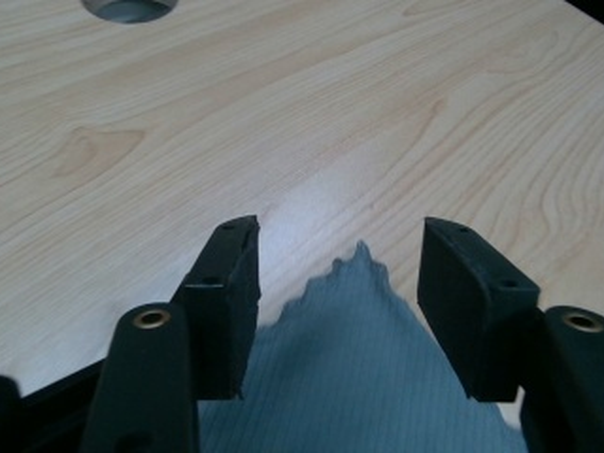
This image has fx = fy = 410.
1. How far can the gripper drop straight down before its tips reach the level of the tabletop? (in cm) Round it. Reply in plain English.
I'd estimate 4 cm.
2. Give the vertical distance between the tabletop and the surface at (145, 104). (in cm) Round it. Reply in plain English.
It's 0 cm up.
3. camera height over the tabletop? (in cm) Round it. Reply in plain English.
It's 14 cm up.
